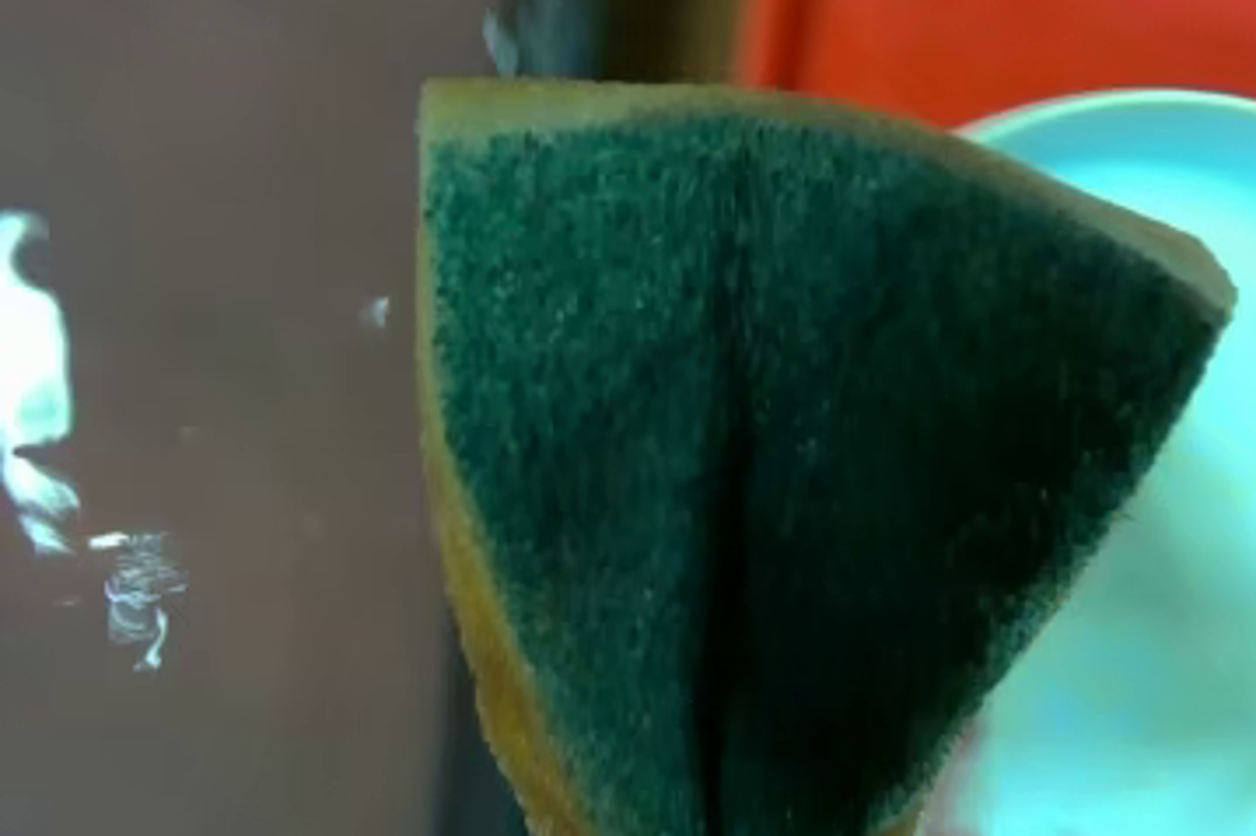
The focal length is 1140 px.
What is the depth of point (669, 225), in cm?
7.9
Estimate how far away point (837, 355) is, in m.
0.08
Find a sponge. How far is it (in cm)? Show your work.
Location: (809, 351)
Edges: (420, 356), (977, 698)
Span in the image = √((977 - 420)² + (698 - 356)²) = 654 px
Real span ≈ 4.6 cm
Depth = focal length · real span / span in the image = 1140 · 4.6 / 654 = 8.0 cm
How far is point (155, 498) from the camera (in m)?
0.16
